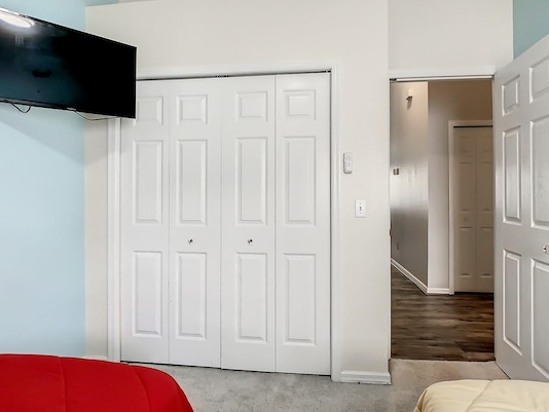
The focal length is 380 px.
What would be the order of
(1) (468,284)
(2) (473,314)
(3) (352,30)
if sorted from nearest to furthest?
1. (3) (352,30)
2. (2) (473,314)
3. (1) (468,284)

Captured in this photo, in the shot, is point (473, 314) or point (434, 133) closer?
point (473, 314)

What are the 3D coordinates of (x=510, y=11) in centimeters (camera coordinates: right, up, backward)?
(168, 139, -274)

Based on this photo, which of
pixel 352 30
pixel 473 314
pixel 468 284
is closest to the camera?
pixel 352 30

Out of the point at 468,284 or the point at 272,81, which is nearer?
the point at 272,81

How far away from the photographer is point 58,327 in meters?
2.49

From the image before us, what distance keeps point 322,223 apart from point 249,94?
100 cm

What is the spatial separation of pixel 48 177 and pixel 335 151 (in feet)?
6.02

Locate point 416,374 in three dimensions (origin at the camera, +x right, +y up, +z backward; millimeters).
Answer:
(958, -1135, -2646)

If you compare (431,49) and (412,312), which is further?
(412,312)

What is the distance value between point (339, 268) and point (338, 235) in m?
0.21

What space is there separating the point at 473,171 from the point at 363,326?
133 inches

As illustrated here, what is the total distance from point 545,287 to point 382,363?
3.37 ft

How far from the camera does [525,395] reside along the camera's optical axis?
117cm

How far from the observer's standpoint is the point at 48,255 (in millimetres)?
2397

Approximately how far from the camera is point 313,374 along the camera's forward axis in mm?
2577

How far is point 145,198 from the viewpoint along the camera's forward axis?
2708mm

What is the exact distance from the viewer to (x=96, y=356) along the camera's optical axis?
2.76 meters

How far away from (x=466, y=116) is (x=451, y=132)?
26 centimetres

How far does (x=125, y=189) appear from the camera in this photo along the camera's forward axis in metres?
2.72

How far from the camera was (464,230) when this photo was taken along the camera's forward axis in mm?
4951

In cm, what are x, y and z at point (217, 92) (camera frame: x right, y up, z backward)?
(-39, 78, -261)

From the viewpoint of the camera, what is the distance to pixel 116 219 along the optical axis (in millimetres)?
2713
